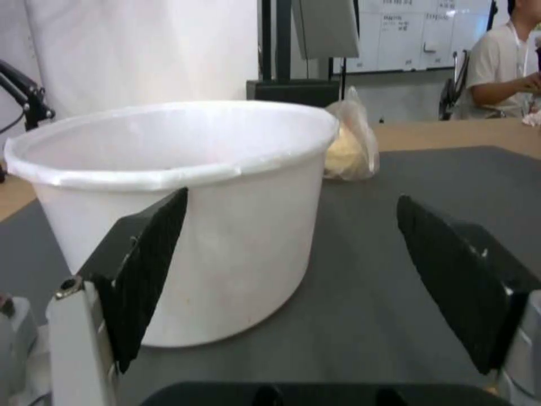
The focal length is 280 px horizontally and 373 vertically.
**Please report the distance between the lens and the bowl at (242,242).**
Around 14.1 cm.

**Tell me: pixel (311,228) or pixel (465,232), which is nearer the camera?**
pixel (465,232)

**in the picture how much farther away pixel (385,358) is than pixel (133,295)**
It's 7.8 cm deeper.

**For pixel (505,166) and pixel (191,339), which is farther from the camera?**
Pixel (505,166), by depth.

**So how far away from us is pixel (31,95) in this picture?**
Pixel (31,95) sits about 49.5 cm away.

